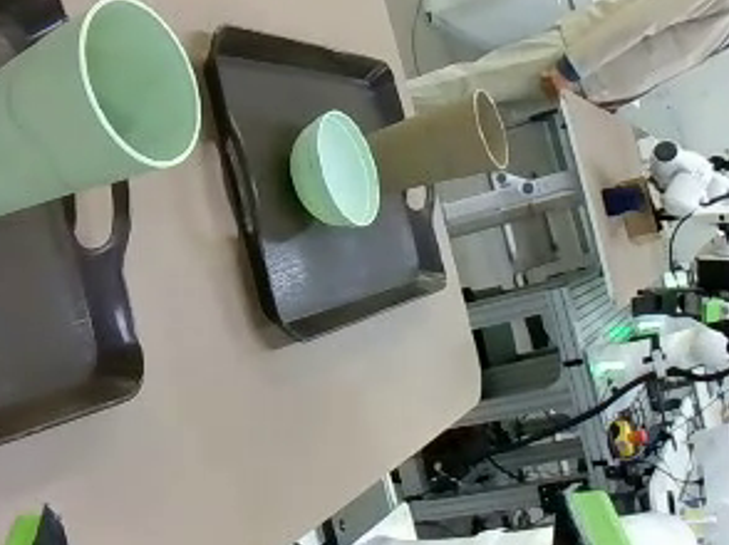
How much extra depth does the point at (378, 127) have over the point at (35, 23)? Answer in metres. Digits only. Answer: 0.482
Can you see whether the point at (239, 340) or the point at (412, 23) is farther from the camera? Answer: point at (412, 23)
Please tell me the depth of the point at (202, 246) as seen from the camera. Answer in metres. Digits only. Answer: 0.714
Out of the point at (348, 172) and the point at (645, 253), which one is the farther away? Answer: point at (645, 253)
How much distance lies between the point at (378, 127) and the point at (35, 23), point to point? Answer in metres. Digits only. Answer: 0.540
